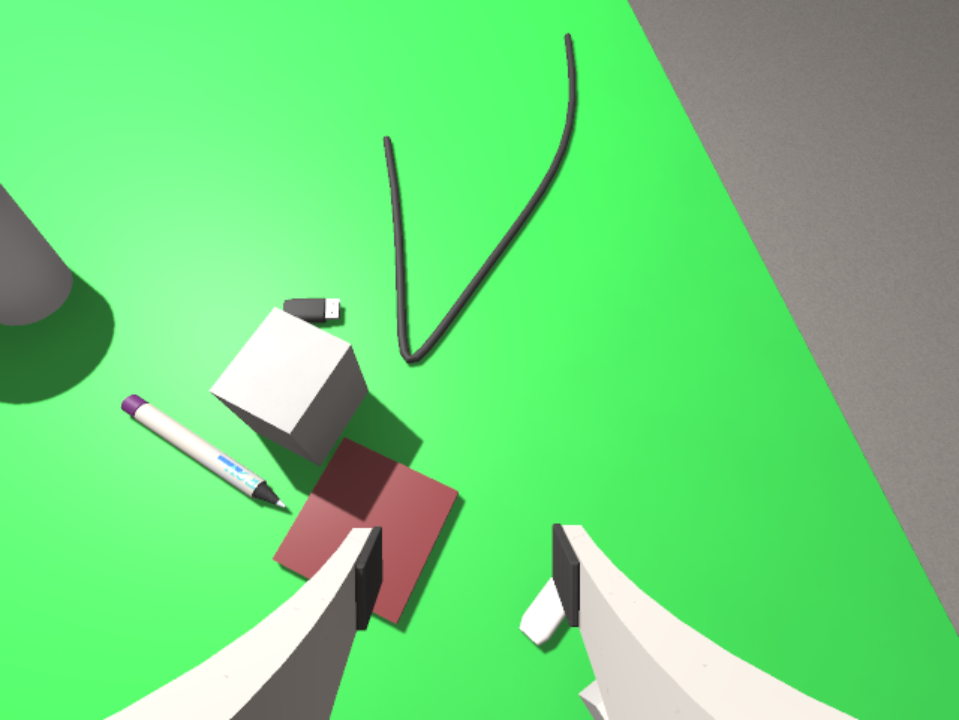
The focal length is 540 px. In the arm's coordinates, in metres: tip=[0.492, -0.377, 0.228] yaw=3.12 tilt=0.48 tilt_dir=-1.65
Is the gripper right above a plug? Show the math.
Plug: pixel (543, 615)
Spot straight below the gripper: (459, 582)
Gap right in the picture ≈ 0.044 m
Gap up in the picture ≈ -0.017 m
Picture right, in the arm's axes = (cos(yaw), sin(yaw)) = (cos(3.12), sin(3.12)) = (-1.000, 0.022)
Picture up, in the arm's axes = (-sin(yaw), cos(yaw)) = (-0.022, -1.000)
Move = gap right × picture right + gap up × picture up = 0.044 × (-1.000, 0.022) + (-0.017) × (-0.022, -1.000) = (-0.044, 0.018) m
Target = tip + move = (0.492, -0.377) + (-0.044, 0.018) = (0.448, -0.359) m
Length of the move = √((-0.044)² + 0.018²) = 0.048 m
Lined up (within 0.02 m)? 0.048 ≥ 0.02, so no
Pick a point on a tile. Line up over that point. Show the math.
Tile: pixel (370, 501)
Spot straight below the gripper: (459, 582)
Gap right in the picture ≈ -0.049 m
Gap up in the picture ≈ 0.043 m
Picture right, in the arm's axes = (cos(yaw), sin(yaw)) = (cos(3.12), sin(3.12)) = (-1.000, 0.022)
Picture up, in the arm's axes = (-sin(yaw), cos(yaw)) = (-0.022, -1.000)
Move = gap right × picture right + gap up × picture up = -0.049 × (-1.000, 0.022) + 0.043 × (-0.022, -1.000) = (0.048, -0.044) m
Target = tip + move = (0.492, -0.377) + (0.048, -0.044) = (0.540, -0.421) m
Length of the move = √(0.048² + (-0.044)²) = 0.065 m
Lined up already (within 0.02 m)? 0.065 ≥ 0.02, so no
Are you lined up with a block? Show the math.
Block: pixel (294, 386)
Spot straight below the gripper: (459, 582)
Gap right in the picture ≈ -0.082 m
Gap up in the picture ≈ 0.089 m
Picture right, in the arm's axes = (cos(yaw), sin(yaw)) = (cos(3.12), sin(3.12)) = (-1.000, 0.022)
Picture up, in the arm's axes = (-sin(yaw), cos(yaw)) = (-0.022, -1.000)
Move = gap right × picture right + gap up × picture up = -0.082 × (-1.000, 0.022) + 0.089 × (-0.022, -1.000) = (0.080, -0.091) m
Target = tip + move = (0.492, -0.377) + (0.080, -0.091) = (0.572, -0.468) m
Length of the move = √(0.080² + (-0.091)²) = 0.121 m
Lined up (within 0.02 m)? 0.121 ≥ 0.02, so no
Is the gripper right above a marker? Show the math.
Marker: pixel (200, 449)
Spot straight below the gripper: (459, 582)
Gap right in the picture ≈ -0.148 m
Gap up in the picture ≈ 0.072 m
Picture right, in the arm's axes = (cos(yaw), sin(yaw)) = (cos(3.12), sin(3.12)) = (-1.000, 0.022)
Picture up, in the arm's axes = (-sin(yaw), cos(yaw)) = (-0.022, -1.000)
Move = gap right × picture right + gap up × picture up = -0.148 × (-1.000, 0.022) + 0.072 × (-0.022, -1.000) = (0.146, -0.075) m
Target = tip + move = (0.492, -0.377) + (0.146, -0.075) = (0.638, -0.452) m
Length of the move = √(0.146² + (-0.075)²) = 0.164 m
Lined up (within 0.02 m)? 0.164 ≥ 0.02, so no
